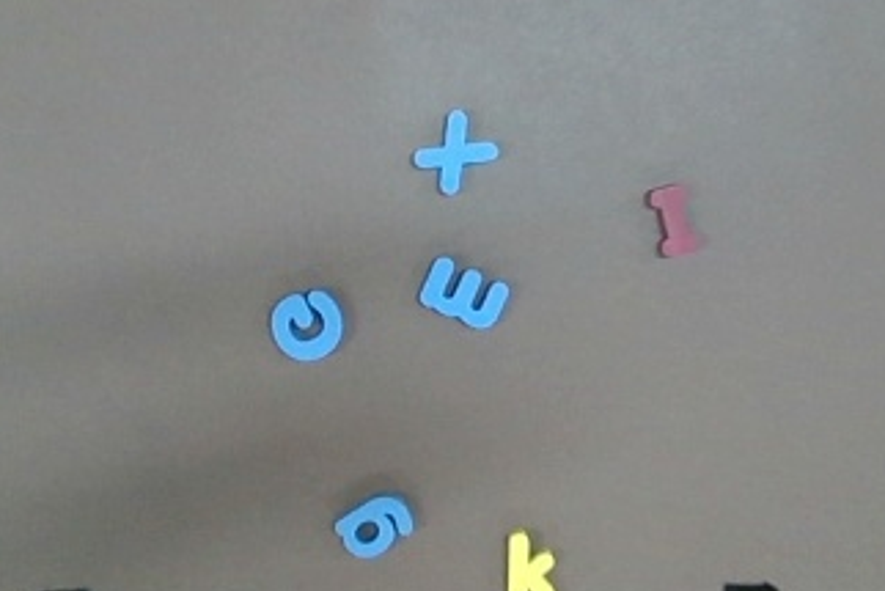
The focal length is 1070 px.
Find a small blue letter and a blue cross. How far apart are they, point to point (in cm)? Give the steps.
Small blue letter: pixel (306, 320), depth ≈ 48.1 cm
Blue cross: pixel (454, 155), depth ≈ 48.0 cm
Offset across the image ≈ 10.0 cm
Depth offset = 48.1 − 48.0 = 0.1 cm
Total distance = √(offset across the image² + depth offset²) = √(10.0² + 0.1²) = 10.0 cm
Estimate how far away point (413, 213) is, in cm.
48.4
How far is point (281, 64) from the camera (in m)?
0.476
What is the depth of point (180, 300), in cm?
48.1
